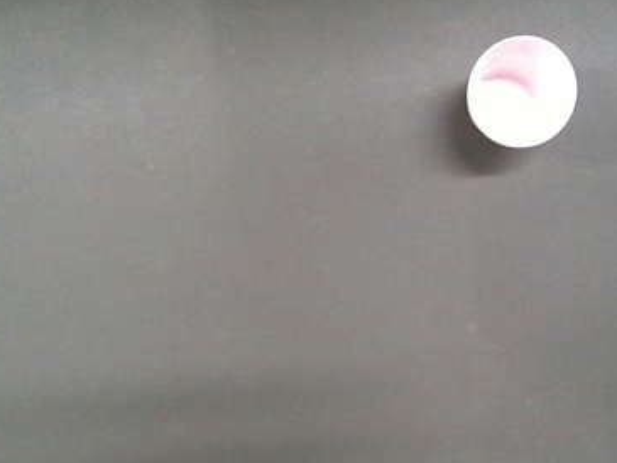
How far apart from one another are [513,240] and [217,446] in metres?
0.322

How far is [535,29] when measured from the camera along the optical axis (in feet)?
1.750

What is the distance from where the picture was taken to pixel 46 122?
584 mm

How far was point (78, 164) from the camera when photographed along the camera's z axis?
1.913 feet

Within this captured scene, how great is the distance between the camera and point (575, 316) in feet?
1.789

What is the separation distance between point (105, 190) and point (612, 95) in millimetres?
434

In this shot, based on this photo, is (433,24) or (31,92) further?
(31,92)

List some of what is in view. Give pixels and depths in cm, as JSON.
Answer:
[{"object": "pink cup", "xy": [524, 88], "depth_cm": 52.7}]

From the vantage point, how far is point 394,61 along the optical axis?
548 mm

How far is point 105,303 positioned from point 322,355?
19.7 centimetres

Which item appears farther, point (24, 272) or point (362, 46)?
point (24, 272)

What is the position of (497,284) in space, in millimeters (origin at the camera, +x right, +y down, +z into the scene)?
(163, 46, 551)

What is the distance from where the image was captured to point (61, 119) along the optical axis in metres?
0.582

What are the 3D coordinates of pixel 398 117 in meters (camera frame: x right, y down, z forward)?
(0.075, -0.094, 0.550)

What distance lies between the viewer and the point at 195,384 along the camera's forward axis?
58.7 centimetres

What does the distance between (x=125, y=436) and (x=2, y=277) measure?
7.04 inches

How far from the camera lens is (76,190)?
23.03 inches
